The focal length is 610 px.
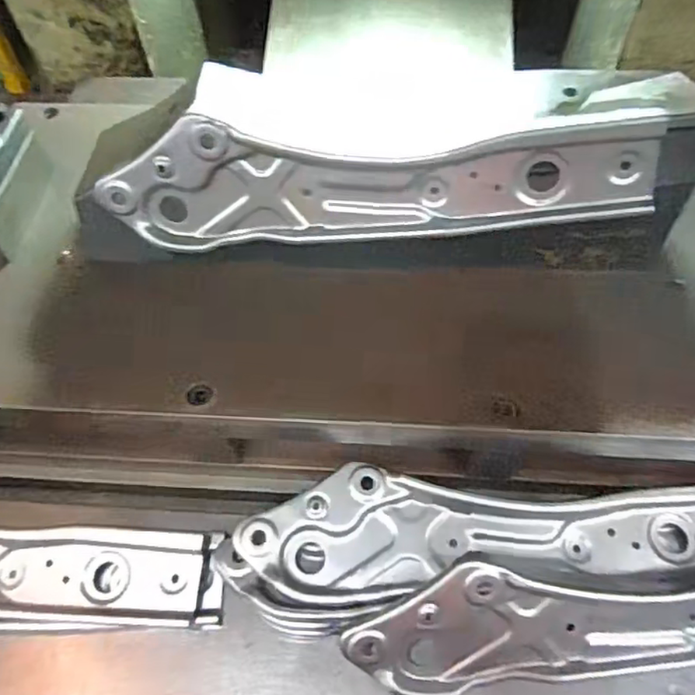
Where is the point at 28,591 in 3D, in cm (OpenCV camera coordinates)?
(-27.4, 20.9, 52.6)

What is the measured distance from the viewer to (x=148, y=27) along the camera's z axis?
0.883m

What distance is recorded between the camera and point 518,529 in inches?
20.39

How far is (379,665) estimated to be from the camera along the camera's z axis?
0.478m

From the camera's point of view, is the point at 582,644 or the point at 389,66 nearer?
the point at 582,644

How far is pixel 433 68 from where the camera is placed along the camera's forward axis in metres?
1.089

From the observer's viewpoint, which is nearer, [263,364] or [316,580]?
[316,580]

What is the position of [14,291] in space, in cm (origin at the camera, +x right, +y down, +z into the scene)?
(-31.6, -5.3, 58.1)

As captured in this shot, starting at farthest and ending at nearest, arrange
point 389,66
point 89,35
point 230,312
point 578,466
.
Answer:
point 389,66 → point 89,35 → point 230,312 → point 578,466

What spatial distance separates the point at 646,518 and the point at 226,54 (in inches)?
42.34

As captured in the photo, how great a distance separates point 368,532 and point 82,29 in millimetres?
802

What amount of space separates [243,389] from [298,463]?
0.112 metres

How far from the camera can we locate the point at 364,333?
0.696m

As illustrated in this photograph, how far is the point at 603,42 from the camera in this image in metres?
0.903

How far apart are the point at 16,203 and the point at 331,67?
27.35 inches

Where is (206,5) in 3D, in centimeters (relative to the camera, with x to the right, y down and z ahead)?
(-25.4, -61.5, 110.4)

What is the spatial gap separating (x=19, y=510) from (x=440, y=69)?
945 mm

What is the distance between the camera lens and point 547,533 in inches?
20.39

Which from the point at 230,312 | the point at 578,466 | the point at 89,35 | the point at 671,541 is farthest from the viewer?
the point at 89,35

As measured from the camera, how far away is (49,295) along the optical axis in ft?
1.900

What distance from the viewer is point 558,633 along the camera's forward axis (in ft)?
1.588

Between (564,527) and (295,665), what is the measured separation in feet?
0.832

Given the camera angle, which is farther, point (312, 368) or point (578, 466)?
point (312, 368)
